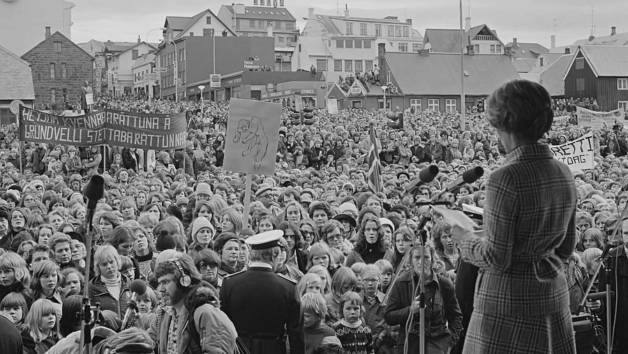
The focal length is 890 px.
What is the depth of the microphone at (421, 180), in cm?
396.7
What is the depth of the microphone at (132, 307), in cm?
581.6
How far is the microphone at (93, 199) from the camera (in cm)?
409.4
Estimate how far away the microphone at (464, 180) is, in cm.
382.5
